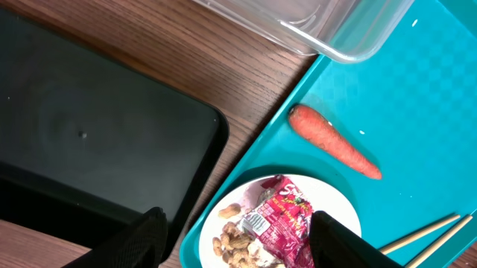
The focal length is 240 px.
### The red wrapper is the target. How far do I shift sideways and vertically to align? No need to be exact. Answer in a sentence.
For the TCP to aim directly at the red wrapper, the required in-plane correction is 4 centimetres to the right and 13 centimetres down.

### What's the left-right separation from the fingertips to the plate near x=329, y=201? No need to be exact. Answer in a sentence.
Measured sideways from the fingers, the position of the plate is 10 centimetres to the right.

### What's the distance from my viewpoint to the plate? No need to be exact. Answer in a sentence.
The range from the camera to the plate is 27 centimetres.

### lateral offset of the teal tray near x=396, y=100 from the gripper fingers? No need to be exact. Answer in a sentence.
Compared with the fingertips, the teal tray sits off to the side by 17 centimetres to the right.

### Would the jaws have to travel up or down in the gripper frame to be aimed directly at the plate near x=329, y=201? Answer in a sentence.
In gripper coordinates, pointing straight at the plate near x=329, y=201 requires the gripper to move down.

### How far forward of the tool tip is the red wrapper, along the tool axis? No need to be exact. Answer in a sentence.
In the gripper's forward direction, the gap from the tips to the red wrapper measures 13 centimetres.

